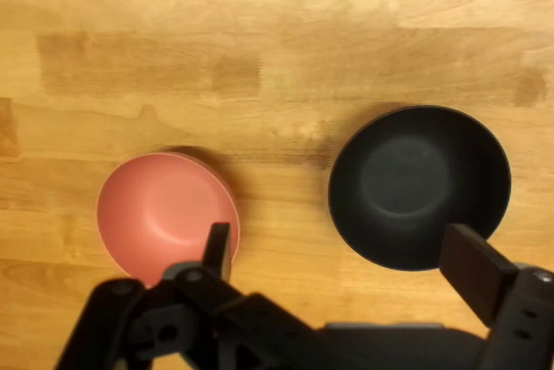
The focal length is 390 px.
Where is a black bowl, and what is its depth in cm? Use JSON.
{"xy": [422, 173], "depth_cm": 44.5}
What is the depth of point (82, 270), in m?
0.568
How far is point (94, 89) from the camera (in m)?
0.481
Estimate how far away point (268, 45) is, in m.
0.433
